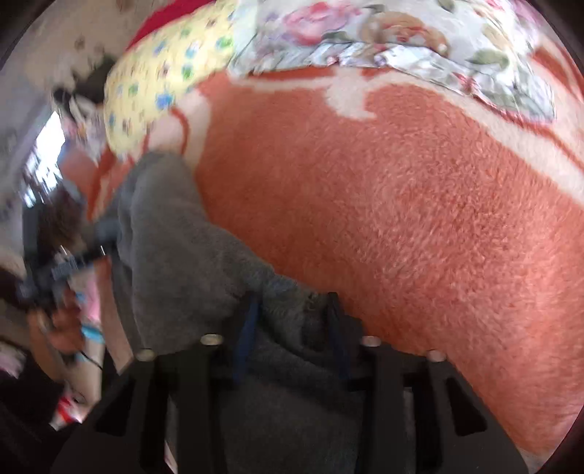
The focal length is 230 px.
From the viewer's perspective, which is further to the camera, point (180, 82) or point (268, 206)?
point (180, 82)

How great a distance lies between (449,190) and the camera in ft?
0.322

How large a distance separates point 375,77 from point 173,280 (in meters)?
0.224

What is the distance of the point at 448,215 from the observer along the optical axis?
95 millimetres

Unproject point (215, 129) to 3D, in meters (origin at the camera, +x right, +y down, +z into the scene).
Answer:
(-0.086, -0.129, 0.228)

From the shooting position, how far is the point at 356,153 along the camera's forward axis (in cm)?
13.4

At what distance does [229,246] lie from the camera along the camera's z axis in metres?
0.132

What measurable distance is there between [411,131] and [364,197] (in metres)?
0.060

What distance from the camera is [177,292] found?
4.73 inches

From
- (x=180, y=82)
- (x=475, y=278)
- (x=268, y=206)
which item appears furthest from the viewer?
(x=180, y=82)

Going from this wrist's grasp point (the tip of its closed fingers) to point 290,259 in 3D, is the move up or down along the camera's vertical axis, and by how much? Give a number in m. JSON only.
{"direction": "up", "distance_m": 0.026}

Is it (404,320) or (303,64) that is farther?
(303,64)

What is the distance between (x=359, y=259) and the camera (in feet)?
0.351

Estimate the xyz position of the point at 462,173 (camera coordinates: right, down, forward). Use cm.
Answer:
(9.9, -3.9, 9.7)

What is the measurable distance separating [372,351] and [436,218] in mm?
75

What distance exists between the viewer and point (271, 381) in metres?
0.092

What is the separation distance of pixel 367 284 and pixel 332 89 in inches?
6.65

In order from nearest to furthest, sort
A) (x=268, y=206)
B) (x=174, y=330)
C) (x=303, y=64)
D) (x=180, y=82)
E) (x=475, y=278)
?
(x=475, y=278) → (x=174, y=330) → (x=268, y=206) → (x=303, y=64) → (x=180, y=82)

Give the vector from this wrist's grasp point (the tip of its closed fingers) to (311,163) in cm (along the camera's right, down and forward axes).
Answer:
(1.4, -8.8, 1.7)

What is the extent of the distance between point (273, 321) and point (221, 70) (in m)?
0.387

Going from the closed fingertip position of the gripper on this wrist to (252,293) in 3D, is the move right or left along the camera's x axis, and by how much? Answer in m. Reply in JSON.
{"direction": "left", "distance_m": 0.020}

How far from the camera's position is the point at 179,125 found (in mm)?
293

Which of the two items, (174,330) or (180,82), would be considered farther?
(180,82)

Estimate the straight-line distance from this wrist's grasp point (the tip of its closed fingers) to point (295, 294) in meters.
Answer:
0.023

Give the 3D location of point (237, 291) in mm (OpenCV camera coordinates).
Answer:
(-29, 27, 118)

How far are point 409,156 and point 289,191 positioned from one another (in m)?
0.080

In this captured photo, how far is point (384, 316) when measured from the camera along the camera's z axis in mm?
91
